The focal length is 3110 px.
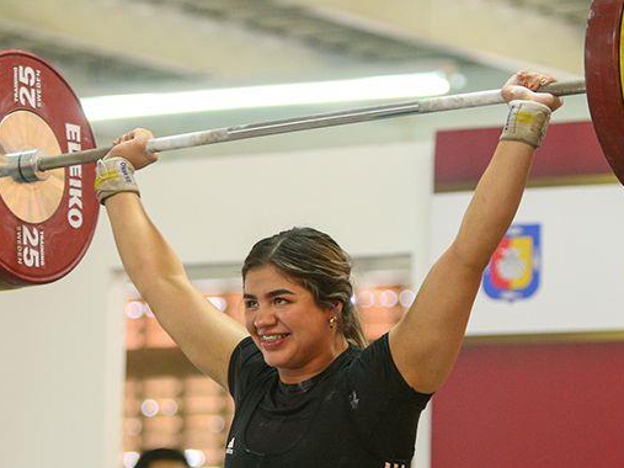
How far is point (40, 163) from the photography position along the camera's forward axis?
6.91 m

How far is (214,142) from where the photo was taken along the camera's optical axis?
646cm

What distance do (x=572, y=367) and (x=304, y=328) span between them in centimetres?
383

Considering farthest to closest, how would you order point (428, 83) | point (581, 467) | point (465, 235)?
point (428, 83)
point (581, 467)
point (465, 235)

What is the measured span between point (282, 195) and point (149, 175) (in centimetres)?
56

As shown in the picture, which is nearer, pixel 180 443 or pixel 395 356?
pixel 395 356

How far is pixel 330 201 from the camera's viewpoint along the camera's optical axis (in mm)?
9862

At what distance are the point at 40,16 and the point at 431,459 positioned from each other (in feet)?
23.9

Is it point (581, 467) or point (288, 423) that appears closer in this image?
point (288, 423)

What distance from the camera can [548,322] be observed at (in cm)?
914

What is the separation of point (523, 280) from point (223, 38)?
348 inches

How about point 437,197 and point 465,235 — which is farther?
point 437,197

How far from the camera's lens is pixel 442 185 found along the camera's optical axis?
948cm

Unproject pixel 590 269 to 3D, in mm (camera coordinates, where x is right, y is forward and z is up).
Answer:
(811, 9074, -102)

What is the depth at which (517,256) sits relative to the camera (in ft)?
30.3

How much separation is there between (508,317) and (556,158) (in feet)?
1.62

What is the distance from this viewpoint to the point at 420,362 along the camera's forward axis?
199 inches

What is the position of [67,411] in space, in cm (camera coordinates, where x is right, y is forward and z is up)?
(-81, 1036, -59)

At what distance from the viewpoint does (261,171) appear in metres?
10.1

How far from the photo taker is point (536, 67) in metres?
17.0

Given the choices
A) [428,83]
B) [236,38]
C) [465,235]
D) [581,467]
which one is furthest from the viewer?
[236,38]

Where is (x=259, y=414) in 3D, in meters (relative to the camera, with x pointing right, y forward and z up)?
(-0.09, 5.44, -0.31)

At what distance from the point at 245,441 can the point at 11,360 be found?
205 inches
